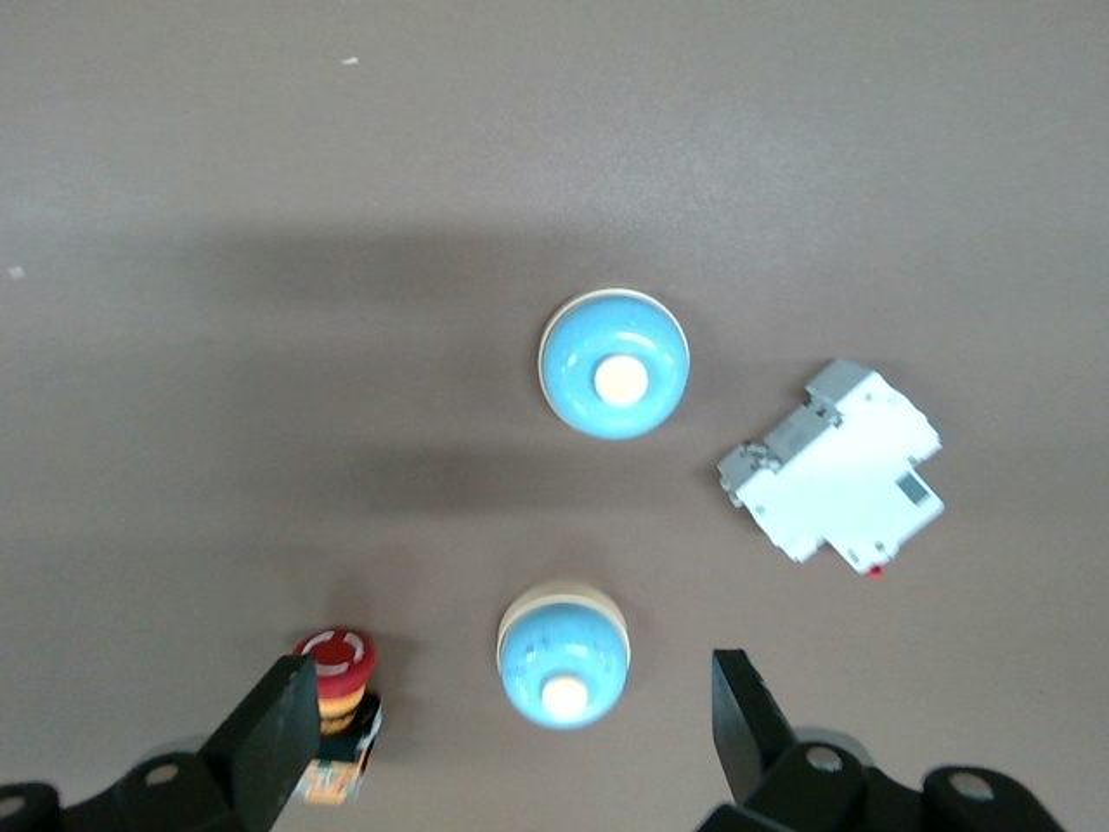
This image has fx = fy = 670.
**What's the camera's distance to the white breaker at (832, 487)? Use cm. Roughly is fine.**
27

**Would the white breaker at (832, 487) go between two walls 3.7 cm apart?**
Nope

